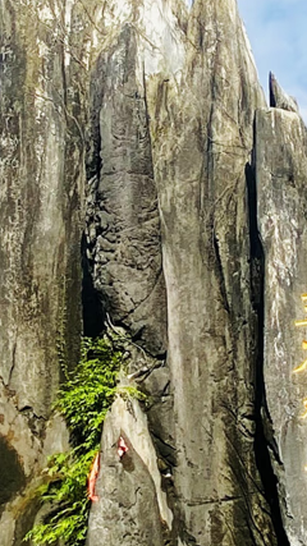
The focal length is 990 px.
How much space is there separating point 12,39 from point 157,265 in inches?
145

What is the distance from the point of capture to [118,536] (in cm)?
901

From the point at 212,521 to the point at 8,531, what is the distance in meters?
2.11

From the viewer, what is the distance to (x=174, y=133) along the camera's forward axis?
11641 millimetres

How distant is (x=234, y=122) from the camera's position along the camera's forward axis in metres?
11.4

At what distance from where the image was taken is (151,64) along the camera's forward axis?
1257 cm

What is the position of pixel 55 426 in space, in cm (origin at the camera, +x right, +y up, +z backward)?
(-107, -167, -1114)

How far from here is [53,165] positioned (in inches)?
469

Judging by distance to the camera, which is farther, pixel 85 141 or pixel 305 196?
pixel 85 141

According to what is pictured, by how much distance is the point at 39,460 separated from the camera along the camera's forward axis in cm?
1102

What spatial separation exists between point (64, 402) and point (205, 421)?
155 centimetres

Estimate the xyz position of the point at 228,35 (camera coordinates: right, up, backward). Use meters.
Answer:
(0.92, 2.92, -11.99)

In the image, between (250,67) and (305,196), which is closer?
(305,196)

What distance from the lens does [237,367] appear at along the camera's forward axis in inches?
415

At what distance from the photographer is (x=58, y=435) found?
11083 millimetres

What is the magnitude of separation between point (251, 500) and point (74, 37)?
6112mm

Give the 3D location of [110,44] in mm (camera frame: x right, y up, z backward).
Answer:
(-495, 2637, -11267)

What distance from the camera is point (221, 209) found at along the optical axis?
10949 mm

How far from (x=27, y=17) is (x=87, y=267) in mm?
3538

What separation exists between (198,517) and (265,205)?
322cm
